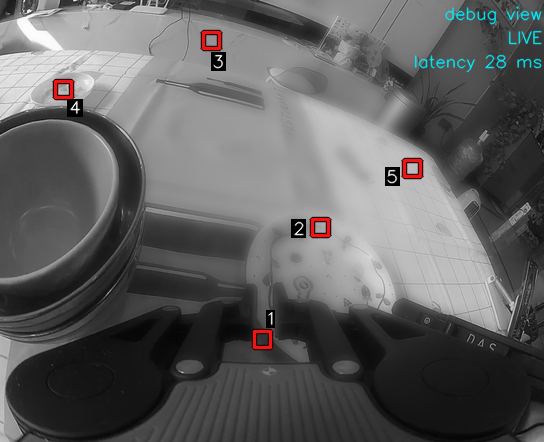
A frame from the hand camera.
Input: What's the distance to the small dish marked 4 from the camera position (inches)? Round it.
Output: Depth: 10 in.
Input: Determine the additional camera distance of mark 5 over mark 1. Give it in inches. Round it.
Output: Roughly 13 in farther from the camera.
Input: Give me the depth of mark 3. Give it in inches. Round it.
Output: 43 in.
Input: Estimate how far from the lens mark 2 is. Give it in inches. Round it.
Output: Mark 2 sits about 10 in away.
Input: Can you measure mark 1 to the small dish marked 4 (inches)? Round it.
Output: The distance is about 15 in.
